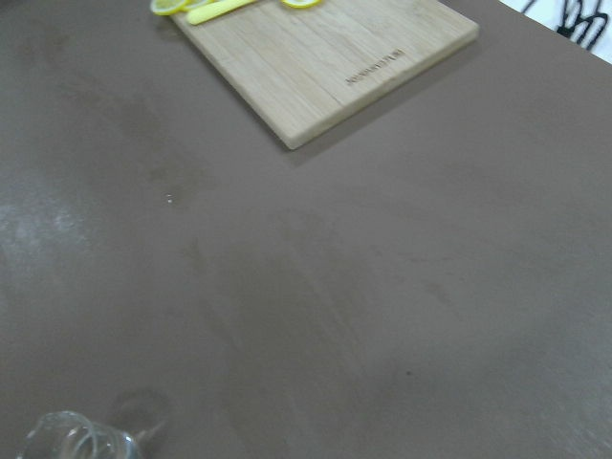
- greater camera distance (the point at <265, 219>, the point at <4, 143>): the point at <4, 143>
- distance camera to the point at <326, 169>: 41 centimeters
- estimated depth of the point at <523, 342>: 31 centimeters
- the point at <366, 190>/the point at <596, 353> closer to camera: the point at <596, 353>
